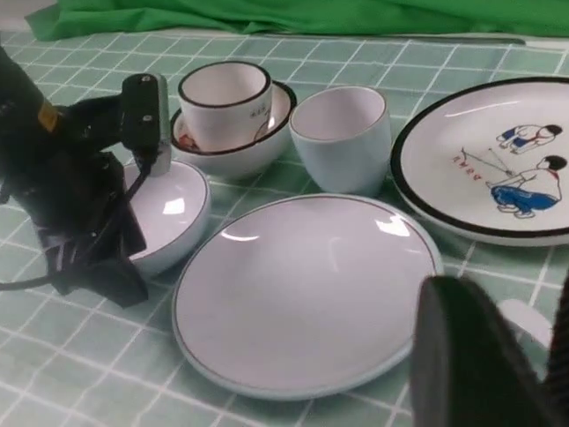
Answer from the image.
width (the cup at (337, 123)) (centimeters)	7
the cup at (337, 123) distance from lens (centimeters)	62
